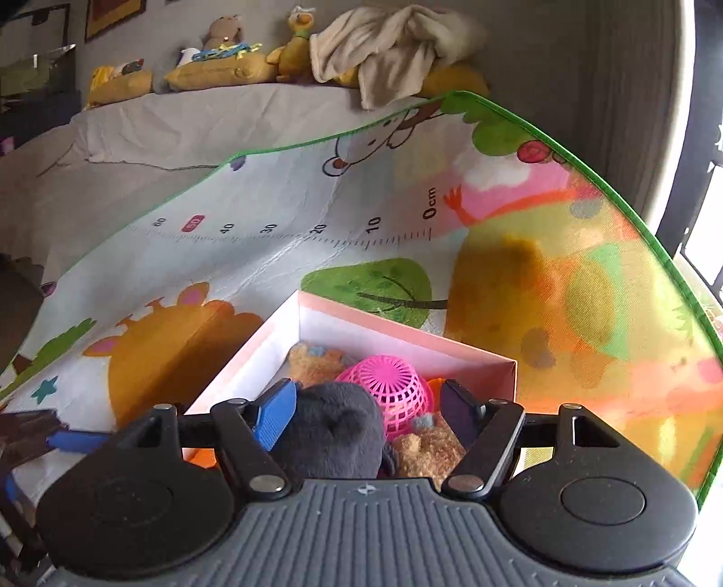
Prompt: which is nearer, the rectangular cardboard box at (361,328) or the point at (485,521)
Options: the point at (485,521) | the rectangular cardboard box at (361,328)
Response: the point at (485,521)

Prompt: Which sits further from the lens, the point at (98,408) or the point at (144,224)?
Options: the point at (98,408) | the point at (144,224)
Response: the point at (144,224)

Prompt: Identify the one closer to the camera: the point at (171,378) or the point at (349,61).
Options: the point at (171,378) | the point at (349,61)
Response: the point at (171,378)

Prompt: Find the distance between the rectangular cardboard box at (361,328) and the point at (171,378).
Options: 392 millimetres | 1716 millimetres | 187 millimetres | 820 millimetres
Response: 187 millimetres

